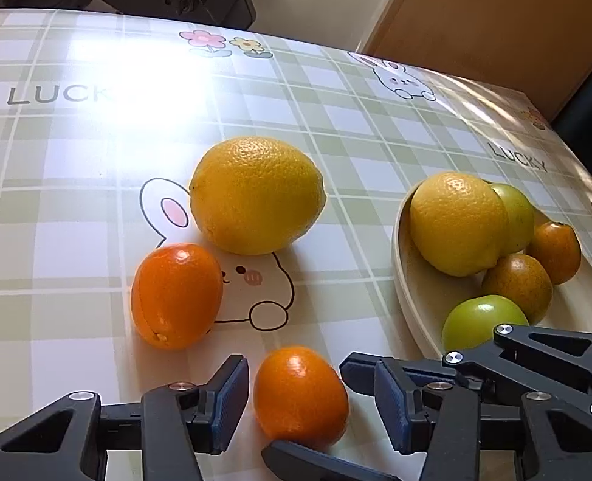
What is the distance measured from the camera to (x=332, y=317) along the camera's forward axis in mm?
216

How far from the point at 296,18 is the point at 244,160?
117.3 cm

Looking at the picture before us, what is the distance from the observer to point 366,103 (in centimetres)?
36.9

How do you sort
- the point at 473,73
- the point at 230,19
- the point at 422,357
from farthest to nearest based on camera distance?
the point at 230,19 > the point at 473,73 > the point at 422,357

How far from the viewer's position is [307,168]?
8.02 inches

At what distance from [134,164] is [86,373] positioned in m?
0.12

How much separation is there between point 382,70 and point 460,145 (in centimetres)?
11.7

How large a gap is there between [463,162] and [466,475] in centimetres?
33.8

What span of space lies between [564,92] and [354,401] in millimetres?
625

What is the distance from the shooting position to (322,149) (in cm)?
30.1

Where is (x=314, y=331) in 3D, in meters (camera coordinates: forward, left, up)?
(0.207, -0.008, -0.042)

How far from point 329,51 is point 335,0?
0.91 meters

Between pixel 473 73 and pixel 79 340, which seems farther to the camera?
pixel 473 73

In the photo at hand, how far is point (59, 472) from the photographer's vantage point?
0.06 meters

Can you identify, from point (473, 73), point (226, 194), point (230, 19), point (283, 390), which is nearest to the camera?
point (283, 390)

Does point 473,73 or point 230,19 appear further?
point 230,19

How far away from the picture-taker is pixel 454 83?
1.640 feet

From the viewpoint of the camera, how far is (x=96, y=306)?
17.5cm

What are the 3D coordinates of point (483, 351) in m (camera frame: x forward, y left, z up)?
(0.158, -0.071, -0.042)

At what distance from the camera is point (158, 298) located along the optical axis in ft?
0.51

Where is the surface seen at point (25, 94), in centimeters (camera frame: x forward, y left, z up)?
(23.7, 16.8, 9.2)

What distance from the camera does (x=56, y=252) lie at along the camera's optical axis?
7.19 inches
